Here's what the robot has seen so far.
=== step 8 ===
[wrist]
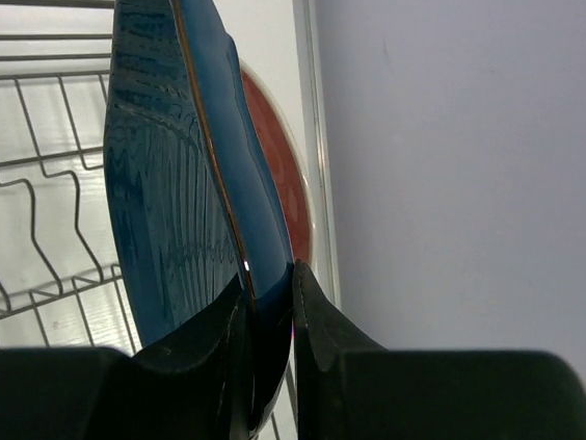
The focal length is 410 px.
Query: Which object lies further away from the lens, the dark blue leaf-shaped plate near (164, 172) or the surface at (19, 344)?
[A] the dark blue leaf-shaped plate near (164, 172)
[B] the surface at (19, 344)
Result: [B]
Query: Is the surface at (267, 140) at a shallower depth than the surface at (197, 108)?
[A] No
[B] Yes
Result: [A]
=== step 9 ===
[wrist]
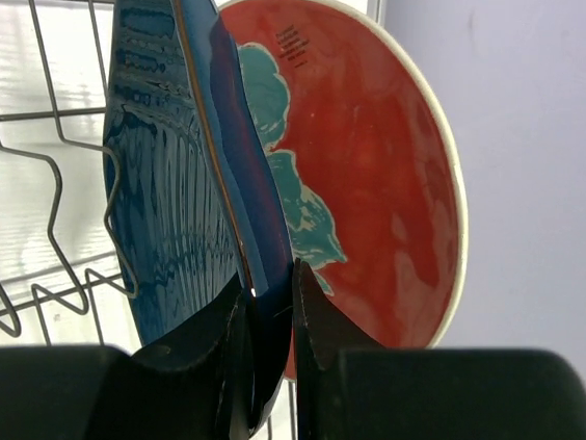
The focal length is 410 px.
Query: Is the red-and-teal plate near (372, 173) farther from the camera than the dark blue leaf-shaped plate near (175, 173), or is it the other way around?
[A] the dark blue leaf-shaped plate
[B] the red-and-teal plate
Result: [B]
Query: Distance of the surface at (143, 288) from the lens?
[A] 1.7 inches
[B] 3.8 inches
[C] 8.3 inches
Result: [C]
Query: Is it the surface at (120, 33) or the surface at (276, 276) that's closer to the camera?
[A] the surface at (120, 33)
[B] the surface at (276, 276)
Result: [B]
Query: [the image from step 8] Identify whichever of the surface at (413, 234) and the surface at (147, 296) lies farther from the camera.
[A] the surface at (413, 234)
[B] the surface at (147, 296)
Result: [A]
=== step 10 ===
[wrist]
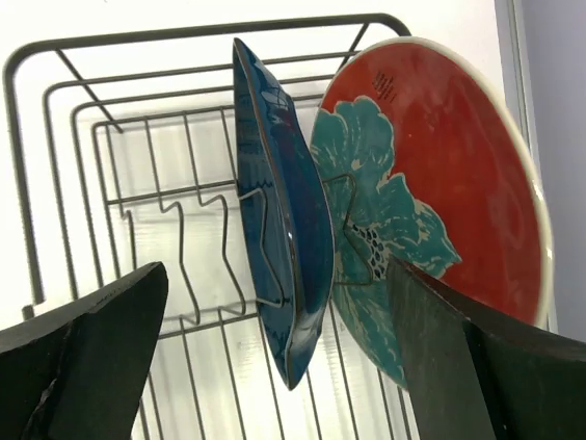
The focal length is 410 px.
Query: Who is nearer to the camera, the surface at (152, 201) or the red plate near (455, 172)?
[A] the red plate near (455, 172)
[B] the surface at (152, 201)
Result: [A]
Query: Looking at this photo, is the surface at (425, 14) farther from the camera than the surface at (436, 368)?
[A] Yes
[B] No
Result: [A]
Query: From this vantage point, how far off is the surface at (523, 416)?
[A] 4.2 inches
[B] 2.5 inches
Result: [B]
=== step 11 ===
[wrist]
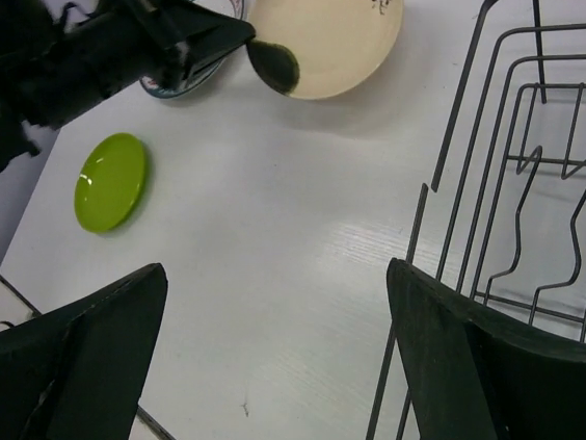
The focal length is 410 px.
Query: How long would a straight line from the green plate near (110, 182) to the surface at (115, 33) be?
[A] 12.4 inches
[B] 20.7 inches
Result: [A]
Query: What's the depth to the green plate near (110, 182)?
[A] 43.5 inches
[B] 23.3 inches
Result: [B]
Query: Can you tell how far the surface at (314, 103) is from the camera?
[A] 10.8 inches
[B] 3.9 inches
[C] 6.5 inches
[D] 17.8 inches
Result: [D]
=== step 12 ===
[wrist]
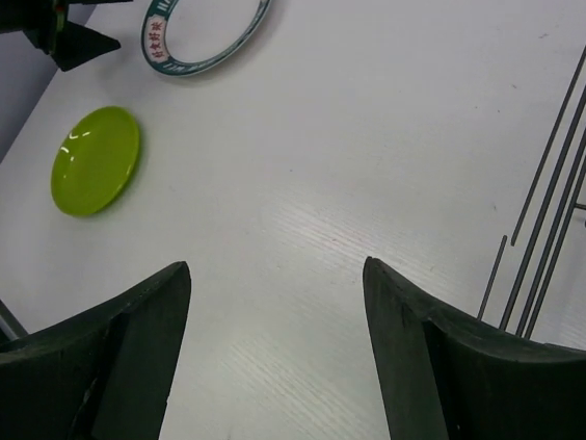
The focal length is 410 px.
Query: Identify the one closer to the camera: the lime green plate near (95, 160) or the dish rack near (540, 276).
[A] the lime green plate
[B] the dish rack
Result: [B]
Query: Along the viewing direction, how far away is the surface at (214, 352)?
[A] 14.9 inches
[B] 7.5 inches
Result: [A]
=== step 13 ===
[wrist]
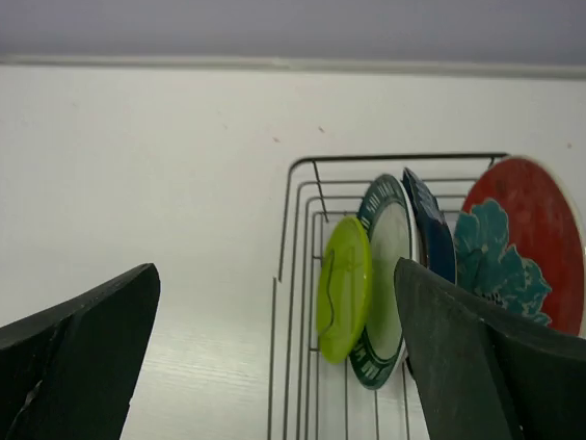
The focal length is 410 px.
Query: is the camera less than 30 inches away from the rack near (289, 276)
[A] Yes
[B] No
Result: [A]
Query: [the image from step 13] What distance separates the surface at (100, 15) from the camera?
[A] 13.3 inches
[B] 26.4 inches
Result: [B]
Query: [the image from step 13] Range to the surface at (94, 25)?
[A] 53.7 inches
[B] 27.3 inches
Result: [B]
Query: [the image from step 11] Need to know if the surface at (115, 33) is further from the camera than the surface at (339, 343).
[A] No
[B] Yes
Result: [A]
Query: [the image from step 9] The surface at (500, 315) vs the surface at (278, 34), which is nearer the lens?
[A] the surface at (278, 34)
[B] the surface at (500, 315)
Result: [A]
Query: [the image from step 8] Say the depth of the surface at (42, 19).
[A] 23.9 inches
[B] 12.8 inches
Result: [B]
